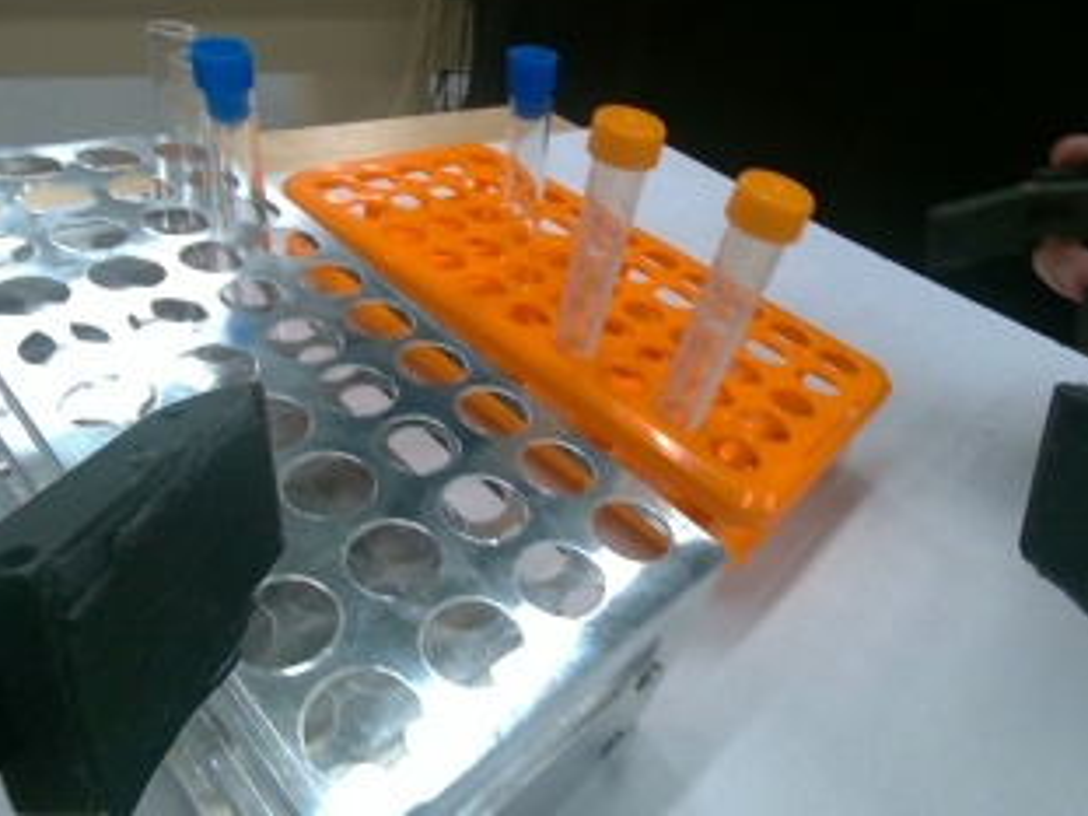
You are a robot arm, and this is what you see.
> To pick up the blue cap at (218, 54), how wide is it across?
Around 1.5 cm across.
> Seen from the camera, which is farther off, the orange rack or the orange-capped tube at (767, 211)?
I think the orange rack.
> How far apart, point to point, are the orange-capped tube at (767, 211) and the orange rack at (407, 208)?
That's roughly 18.6 cm.
